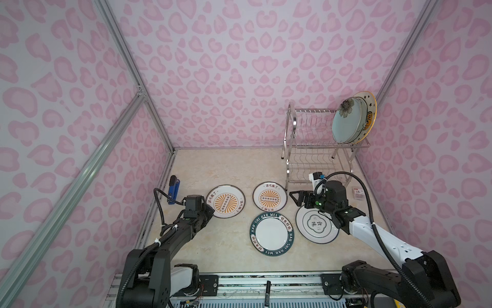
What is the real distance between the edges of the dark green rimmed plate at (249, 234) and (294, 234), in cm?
20.1
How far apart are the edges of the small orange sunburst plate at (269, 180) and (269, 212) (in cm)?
17.8
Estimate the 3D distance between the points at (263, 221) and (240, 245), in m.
0.15
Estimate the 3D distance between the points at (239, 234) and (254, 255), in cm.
11.4
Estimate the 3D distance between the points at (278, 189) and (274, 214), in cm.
14.9
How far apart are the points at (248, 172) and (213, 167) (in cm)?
21.0
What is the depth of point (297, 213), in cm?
92.2
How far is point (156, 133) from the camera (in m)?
1.11
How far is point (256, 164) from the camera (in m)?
1.15
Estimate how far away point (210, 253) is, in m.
0.85
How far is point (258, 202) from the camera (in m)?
0.97
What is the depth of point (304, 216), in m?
0.93
